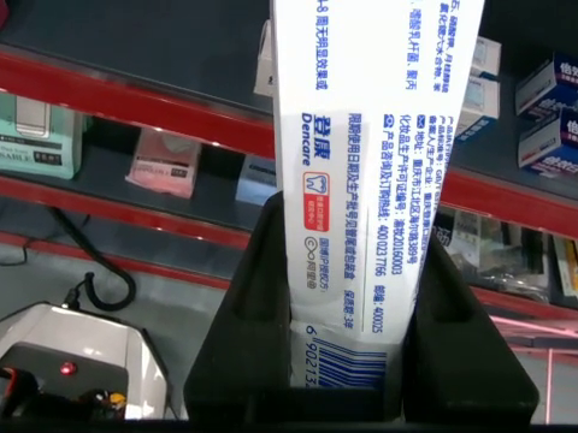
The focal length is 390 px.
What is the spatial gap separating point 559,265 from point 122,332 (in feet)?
3.257

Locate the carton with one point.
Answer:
(372, 168)

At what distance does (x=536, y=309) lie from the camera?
29.35 inches

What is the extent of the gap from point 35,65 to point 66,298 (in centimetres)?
89.1

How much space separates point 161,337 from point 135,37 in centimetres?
95.5

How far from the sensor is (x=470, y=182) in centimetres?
38.3

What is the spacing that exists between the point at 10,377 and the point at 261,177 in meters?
0.754

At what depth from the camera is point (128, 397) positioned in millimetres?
950

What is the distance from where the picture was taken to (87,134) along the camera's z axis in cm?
75.2

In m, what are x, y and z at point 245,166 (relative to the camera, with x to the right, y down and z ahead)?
(-0.083, -0.093, 0.745)

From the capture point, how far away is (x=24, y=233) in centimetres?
105.2

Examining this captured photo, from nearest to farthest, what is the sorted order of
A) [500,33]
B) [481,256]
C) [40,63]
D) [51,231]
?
1. [40,63]
2. [500,33]
3. [481,256]
4. [51,231]

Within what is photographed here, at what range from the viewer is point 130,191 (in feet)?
2.429

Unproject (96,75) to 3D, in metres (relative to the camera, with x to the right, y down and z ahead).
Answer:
(-0.166, -0.122, 0.347)

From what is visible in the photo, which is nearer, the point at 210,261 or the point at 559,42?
the point at 559,42

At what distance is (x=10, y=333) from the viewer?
0.923 meters

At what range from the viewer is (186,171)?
28.71 inches

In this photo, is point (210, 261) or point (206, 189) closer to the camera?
point (206, 189)
